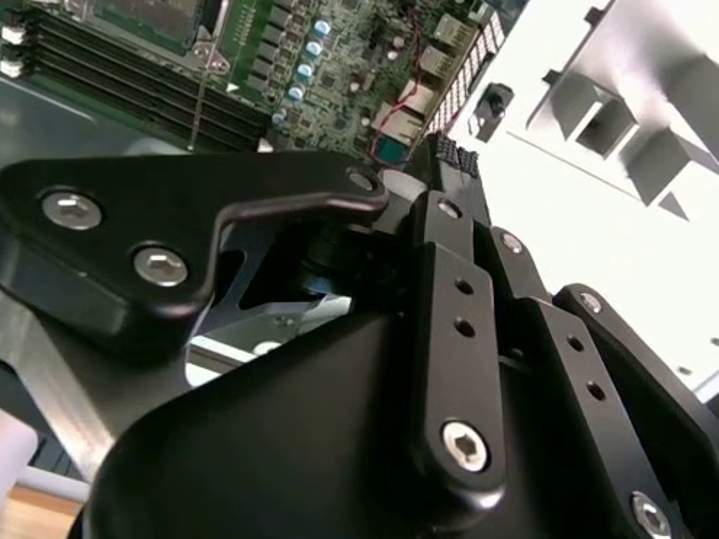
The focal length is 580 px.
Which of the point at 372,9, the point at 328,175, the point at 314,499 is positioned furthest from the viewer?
the point at 372,9

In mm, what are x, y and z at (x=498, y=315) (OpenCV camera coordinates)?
(28, 9, 114)

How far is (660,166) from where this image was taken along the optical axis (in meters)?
0.341

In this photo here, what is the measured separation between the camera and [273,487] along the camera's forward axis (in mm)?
62

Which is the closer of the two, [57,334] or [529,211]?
[57,334]

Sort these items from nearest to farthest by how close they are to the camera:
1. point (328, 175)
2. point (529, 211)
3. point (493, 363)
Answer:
point (493, 363), point (328, 175), point (529, 211)

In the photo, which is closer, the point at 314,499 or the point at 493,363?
the point at 314,499

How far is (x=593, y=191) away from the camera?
1.258ft

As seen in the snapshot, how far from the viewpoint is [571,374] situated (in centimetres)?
9.1

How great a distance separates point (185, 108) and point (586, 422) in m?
0.331

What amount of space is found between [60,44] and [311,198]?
308mm

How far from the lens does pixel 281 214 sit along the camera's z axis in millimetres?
100

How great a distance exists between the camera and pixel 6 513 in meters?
1.052

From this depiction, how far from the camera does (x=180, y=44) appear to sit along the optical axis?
0.333 metres

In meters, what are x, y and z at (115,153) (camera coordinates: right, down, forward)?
(-0.144, -0.069, 0.352)

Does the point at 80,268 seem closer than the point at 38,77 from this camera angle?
Yes

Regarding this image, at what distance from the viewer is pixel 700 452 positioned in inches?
3.75

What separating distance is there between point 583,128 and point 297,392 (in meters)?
0.290

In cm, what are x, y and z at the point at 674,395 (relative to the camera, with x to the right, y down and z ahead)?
(6.0, 2.4, 10.5)

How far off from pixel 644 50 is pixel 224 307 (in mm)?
318

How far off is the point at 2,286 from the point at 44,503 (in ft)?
3.909

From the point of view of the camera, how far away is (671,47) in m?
0.318
